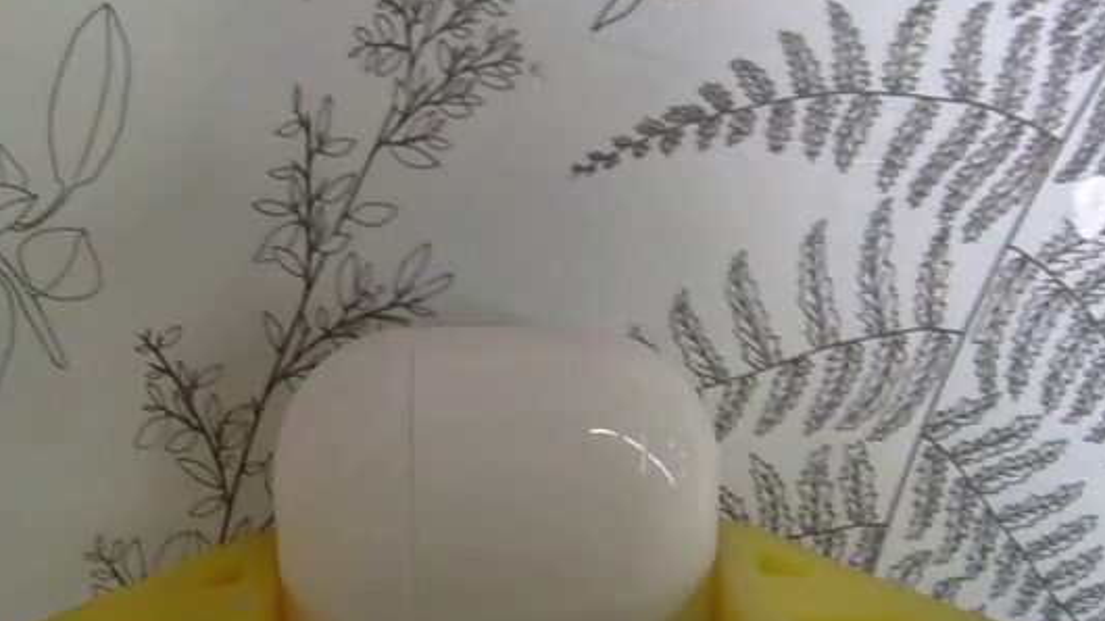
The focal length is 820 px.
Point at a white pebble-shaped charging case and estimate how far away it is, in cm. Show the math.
Position in the image: (497, 490)
Edge pixels: (280, 552), (714, 552)
Span in the image = 714 − 280 = 434 px
Physical span ≈ 4.1 cm
Distance = focal length × physical span / span in the image = 820 × 4.1 / 434 = 7.7 cm
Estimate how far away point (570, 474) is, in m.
0.072
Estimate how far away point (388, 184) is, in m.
0.092
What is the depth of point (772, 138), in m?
0.093
